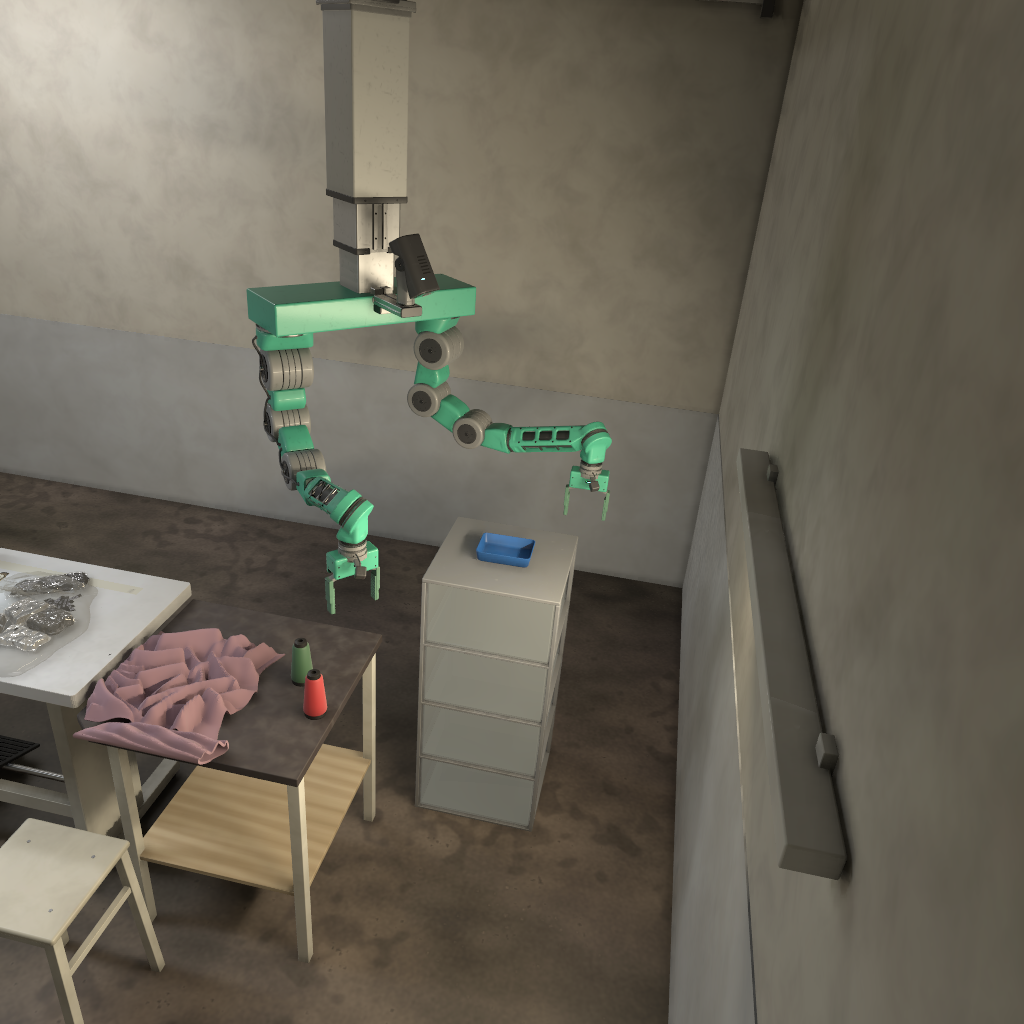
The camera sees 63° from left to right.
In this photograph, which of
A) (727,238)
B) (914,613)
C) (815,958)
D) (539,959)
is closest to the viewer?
(914,613)

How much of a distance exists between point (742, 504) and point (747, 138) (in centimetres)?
197.1

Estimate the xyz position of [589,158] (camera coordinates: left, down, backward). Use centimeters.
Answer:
(-30.5, -139.2, -326.5)

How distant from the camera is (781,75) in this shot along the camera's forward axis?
3.015 m

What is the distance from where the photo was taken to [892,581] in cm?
95.6

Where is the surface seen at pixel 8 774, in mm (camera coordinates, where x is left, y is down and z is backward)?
(1636, 853, -2695)

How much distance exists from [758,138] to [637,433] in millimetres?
1267

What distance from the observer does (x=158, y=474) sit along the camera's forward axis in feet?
14.265

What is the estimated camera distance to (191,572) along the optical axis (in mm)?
3820

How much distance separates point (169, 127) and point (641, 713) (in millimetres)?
3131

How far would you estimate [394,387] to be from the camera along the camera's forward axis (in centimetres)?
386.1

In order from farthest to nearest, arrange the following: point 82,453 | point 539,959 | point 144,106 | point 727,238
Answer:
point 82,453 → point 144,106 → point 727,238 → point 539,959

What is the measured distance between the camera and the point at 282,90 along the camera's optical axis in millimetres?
3381

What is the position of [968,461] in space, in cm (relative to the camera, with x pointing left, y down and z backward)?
(-43.6, -4.8, -79.1)

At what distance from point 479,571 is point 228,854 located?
3.267 ft

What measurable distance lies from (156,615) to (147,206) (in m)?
2.289

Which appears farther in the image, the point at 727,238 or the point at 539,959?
the point at 727,238

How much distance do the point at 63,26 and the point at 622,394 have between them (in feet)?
9.162

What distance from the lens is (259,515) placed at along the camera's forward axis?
4336 millimetres

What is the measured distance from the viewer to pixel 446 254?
3544mm

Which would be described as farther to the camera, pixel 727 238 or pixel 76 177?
pixel 76 177

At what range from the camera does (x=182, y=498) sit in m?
4.386

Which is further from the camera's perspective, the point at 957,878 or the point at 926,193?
the point at 926,193
